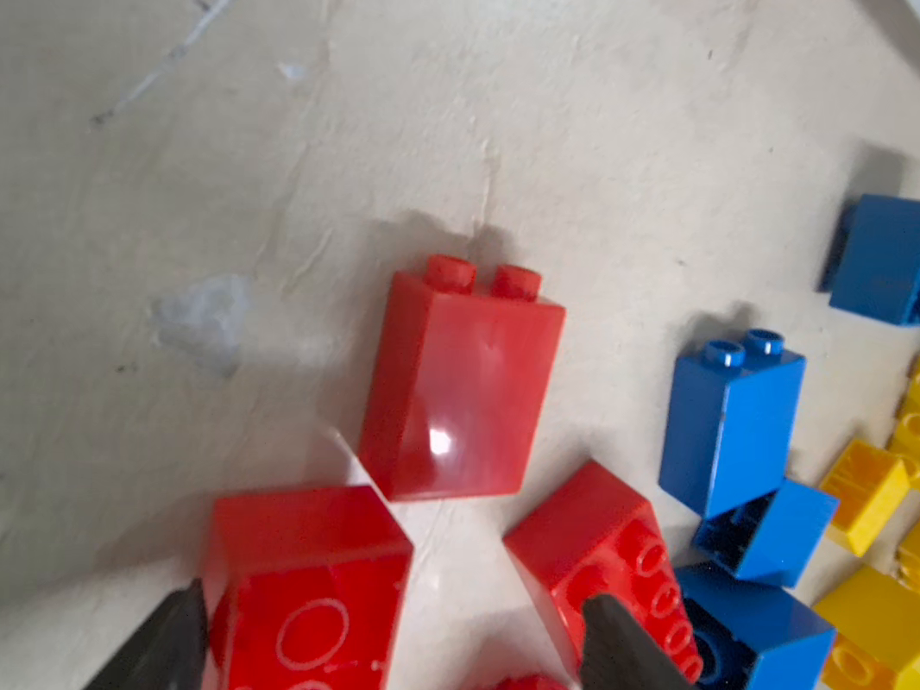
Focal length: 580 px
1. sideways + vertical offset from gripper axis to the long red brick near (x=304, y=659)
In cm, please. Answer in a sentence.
You'd go 1.4 cm left and 0.6 cm down.
